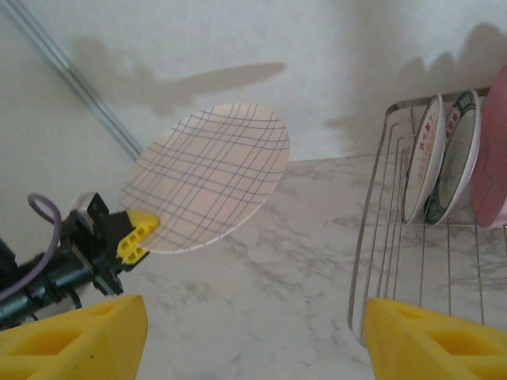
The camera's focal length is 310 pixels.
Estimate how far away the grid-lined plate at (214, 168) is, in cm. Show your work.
Actual size ≈ 20.6 cm
Opposite edges: (156, 214), (279, 119)
Apparent size = sqrt((279 - 156)^2 + (214 - 119)^2) = 155 px
Distance from the camera = focal length * actual size / apparent size = 310 * 20.6 / 155 = 41.2 cm
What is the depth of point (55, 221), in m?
0.329
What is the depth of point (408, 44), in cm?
44.6
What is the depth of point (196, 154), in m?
0.451
